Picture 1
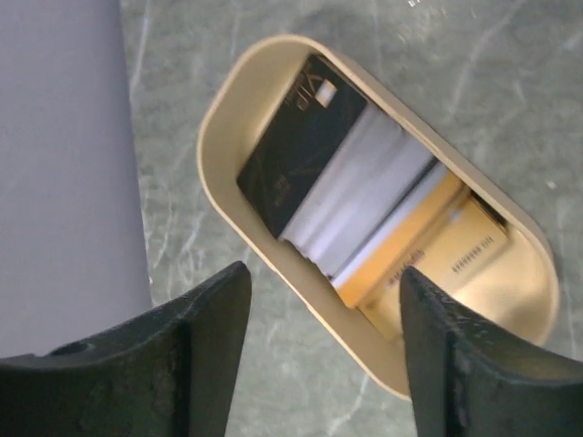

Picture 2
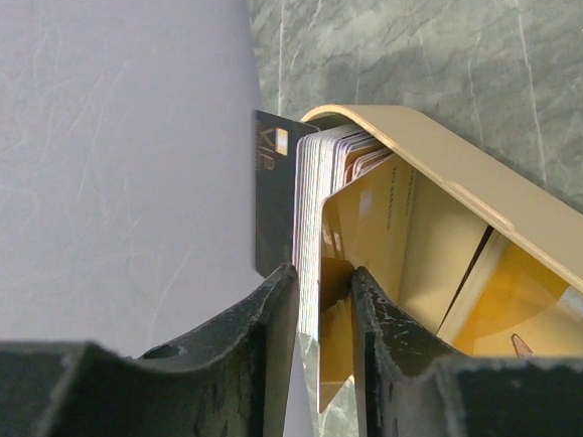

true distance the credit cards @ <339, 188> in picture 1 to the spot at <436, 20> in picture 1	9.5 cm
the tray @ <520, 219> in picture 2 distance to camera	10.7 cm
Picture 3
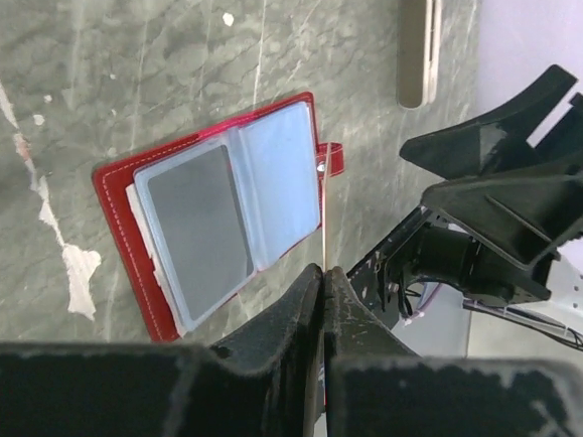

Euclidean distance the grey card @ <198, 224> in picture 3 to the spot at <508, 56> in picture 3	59.4 cm
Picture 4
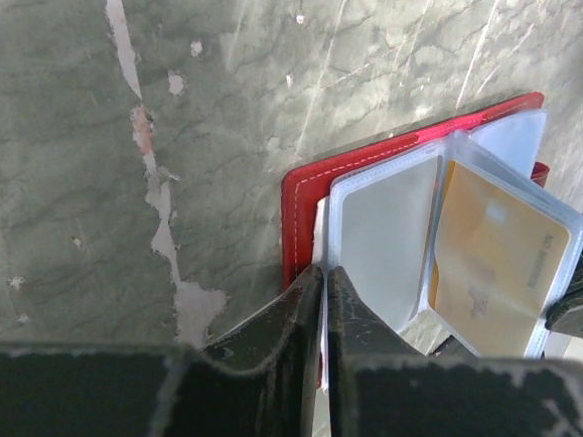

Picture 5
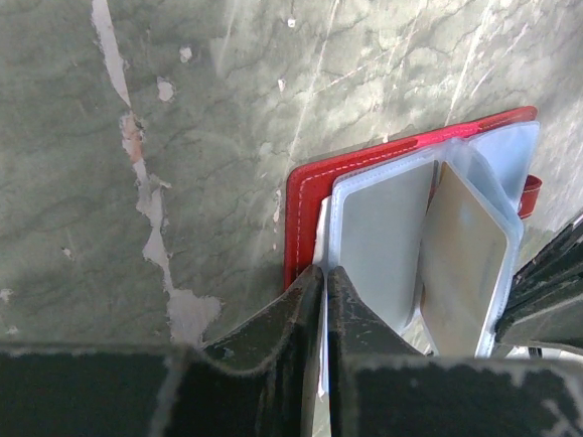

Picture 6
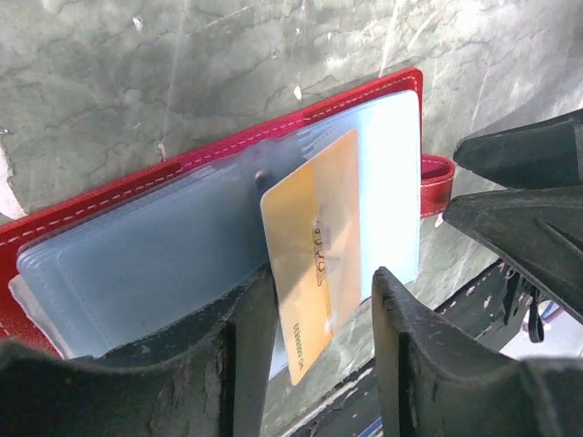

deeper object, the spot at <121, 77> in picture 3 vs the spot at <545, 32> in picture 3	The spot at <545, 32> in picture 3
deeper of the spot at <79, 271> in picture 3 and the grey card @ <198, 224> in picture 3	The grey card @ <198, 224> in picture 3
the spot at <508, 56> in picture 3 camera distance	62.4 cm
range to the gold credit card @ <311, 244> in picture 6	14.6 cm
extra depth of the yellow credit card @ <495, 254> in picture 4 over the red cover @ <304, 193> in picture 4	2.9 cm
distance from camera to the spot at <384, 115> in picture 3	40.4 cm
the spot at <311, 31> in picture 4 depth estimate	11.3 cm
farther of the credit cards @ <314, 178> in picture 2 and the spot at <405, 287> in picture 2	The spot at <405, 287> in picture 2
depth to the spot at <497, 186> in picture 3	23.4 cm
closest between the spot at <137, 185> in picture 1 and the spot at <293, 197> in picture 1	The spot at <293, 197> in picture 1
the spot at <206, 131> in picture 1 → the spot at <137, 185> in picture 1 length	12.5 cm
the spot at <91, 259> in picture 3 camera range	20.7 cm
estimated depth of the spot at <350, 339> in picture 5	8.3 cm
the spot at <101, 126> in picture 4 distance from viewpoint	9.2 cm
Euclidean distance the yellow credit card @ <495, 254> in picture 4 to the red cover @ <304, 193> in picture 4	8.4 cm
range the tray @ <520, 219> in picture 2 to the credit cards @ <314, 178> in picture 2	7.5 cm
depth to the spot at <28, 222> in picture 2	25.5 cm
